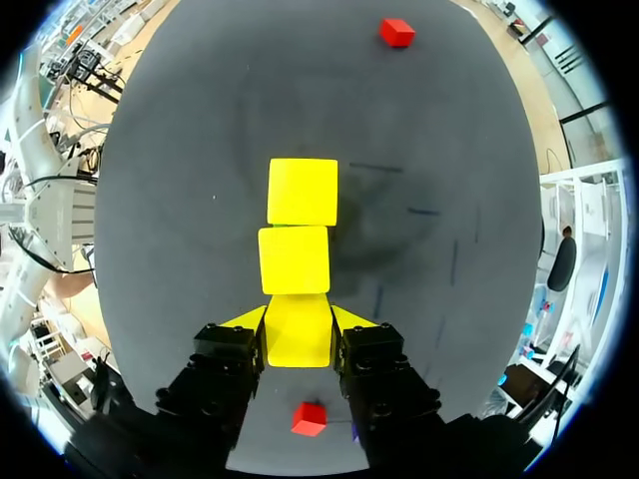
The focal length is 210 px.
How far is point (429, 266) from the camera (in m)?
0.177
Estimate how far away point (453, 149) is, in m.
0.171
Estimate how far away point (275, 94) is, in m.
0.177
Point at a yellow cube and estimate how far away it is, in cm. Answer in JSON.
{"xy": [303, 184], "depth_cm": 9.1}
